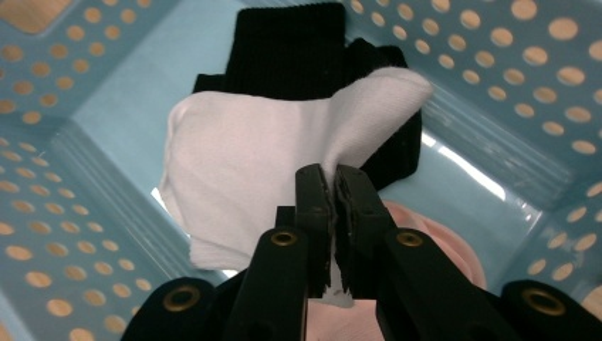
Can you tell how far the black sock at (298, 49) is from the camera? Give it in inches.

7.2 in

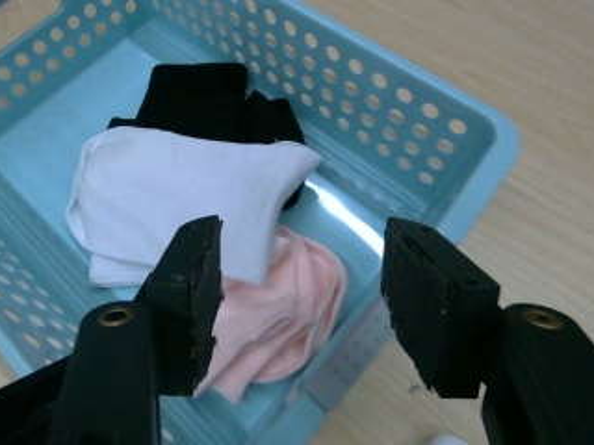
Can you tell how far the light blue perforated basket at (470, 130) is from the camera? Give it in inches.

7.6 in

